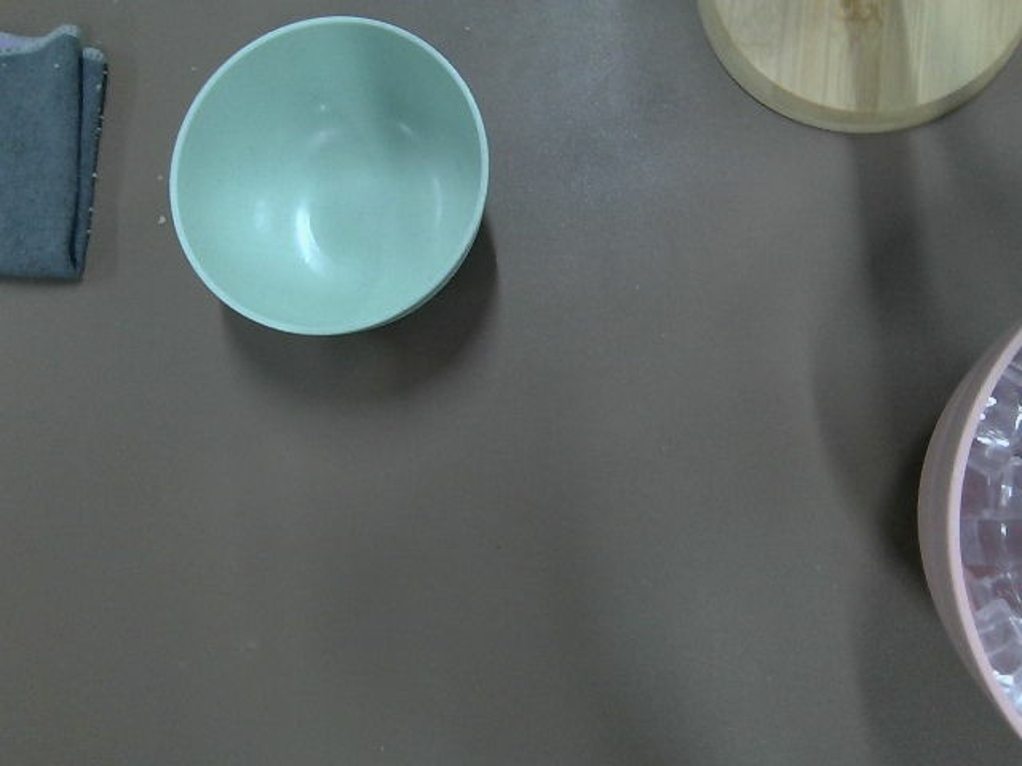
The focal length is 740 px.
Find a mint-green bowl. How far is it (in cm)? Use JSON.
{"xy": [331, 163], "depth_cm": 35.3}
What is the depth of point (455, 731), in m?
0.331
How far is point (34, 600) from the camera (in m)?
0.357
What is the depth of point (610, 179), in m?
0.346
